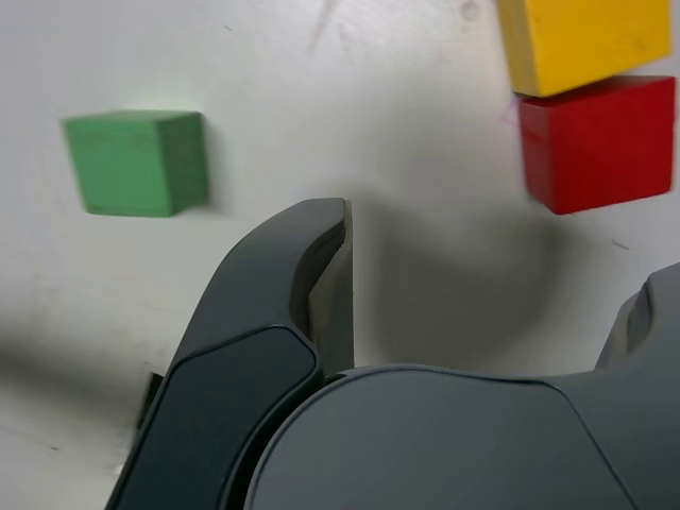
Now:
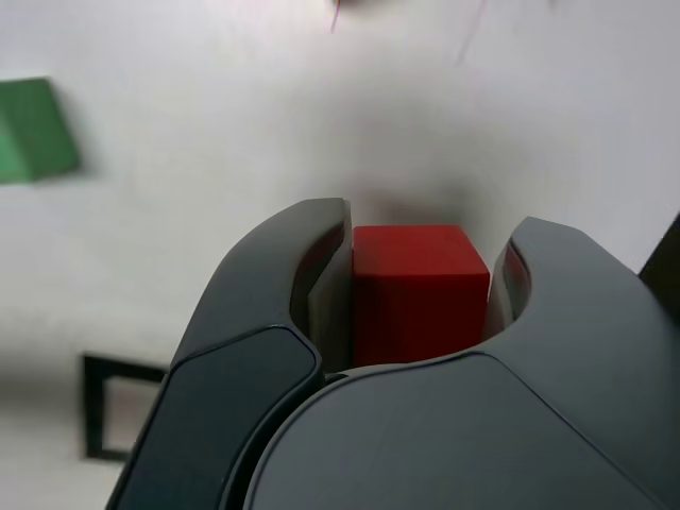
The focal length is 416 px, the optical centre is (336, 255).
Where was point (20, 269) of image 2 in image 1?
[121, 283]
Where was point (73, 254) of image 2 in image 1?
[176, 279]
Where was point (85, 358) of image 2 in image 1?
[153, 376]
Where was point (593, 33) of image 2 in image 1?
out of view
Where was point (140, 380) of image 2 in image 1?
hidden
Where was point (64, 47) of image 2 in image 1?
[225, 89]
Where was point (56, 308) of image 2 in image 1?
[144, 325]
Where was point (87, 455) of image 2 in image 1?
hidden
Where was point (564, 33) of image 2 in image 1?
out of view
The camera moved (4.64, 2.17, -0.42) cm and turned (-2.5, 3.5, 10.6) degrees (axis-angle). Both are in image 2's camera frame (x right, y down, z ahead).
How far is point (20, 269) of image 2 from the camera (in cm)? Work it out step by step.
Same point in image 1: (121, 283)
Lens distortion: small
Without the rotation = (121, 283) rotated by (2.5, -3.5, -10.6) degrees = (96, 308)
Shift in x = 96 - 20 = 76 px
Pixels from centre = 96 - 336 = -240 px
Depth = (focal length * move right - pixels from centre * move ahead) / shift = (416 * 4.64 - (-240) * (-0.42)) / 76 = (1930.24 - 100.8) / 76 = 1829.44 / 76 = 24.1 cm
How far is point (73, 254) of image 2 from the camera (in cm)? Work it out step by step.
Same point in image 1: (176, 279)
Lens distortion: small
Without the rotation = (176, 279) rotated by (2.5, -3.5, -10.6) degrees = (152, 293)
Shift in x = 152 - 73 = 79 px
Pixels from centre = 152 - 336 = -184 px
Depth = (focal length * move right - pixels from centre * move ahead) / shift = (416 * 4.64 - (-184) * (-0.42)) / 79 = (1930.24 - 77.28) / 79 = 1852.96 / 79 = 23.5 cm
